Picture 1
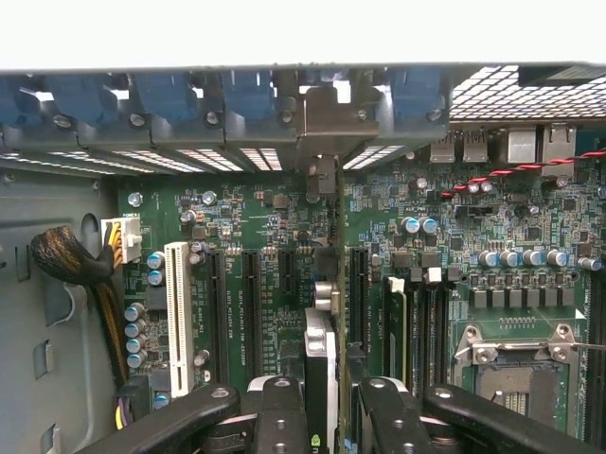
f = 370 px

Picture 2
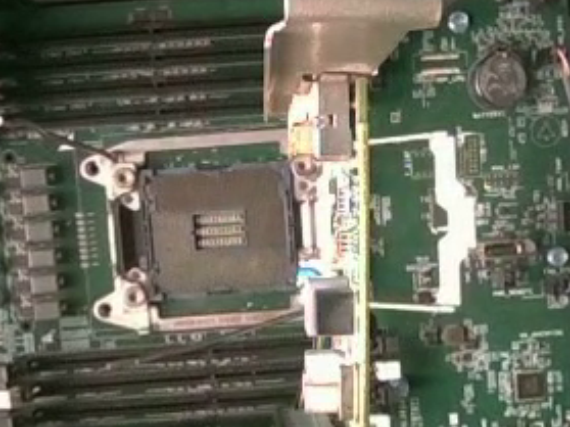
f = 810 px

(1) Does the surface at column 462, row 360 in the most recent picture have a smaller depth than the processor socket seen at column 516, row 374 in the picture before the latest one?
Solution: nope
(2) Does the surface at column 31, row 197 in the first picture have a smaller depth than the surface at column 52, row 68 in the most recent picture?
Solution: yep
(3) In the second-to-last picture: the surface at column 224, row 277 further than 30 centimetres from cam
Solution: nope
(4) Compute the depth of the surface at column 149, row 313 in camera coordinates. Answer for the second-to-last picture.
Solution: ~21.5 centimetres
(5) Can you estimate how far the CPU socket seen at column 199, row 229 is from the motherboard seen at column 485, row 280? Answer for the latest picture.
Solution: ~11.6 centimetres
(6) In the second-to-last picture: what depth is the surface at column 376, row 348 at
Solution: ~21.8 centimetres
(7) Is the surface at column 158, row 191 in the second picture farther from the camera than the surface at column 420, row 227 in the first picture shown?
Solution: yep
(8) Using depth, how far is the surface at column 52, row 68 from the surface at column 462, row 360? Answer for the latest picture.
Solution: ~19.9 centimetres
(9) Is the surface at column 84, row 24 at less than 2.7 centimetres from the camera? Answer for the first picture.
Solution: nope
